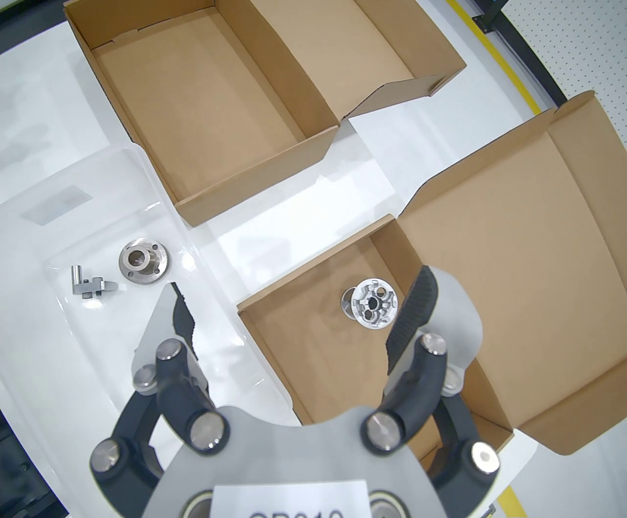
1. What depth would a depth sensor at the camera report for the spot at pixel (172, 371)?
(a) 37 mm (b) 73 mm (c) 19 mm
b
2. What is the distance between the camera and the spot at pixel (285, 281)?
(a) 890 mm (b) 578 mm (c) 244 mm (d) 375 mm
c
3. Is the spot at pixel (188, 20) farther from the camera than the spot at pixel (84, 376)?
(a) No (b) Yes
b
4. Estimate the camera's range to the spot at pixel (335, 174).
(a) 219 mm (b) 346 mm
b
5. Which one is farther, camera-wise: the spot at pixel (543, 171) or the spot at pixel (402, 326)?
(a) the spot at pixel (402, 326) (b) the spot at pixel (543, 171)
b
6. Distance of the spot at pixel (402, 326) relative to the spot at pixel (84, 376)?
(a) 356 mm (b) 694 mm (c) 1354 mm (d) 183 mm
a
